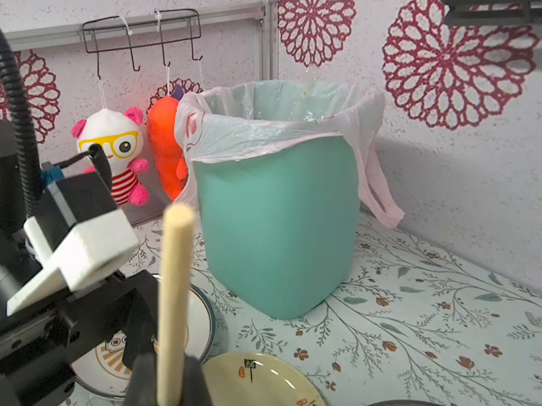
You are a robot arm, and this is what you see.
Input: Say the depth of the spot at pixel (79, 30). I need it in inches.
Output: 22.6 in.
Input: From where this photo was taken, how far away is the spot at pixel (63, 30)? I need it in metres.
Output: Roughly 0.557 m.
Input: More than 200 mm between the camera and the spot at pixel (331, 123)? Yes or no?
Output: yes
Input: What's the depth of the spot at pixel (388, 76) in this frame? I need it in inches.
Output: Maybe 28.3 in.
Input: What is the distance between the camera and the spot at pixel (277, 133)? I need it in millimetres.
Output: Maybe 393 mm.
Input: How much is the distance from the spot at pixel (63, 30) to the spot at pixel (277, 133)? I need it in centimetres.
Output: They're about 45.4 cm apart.
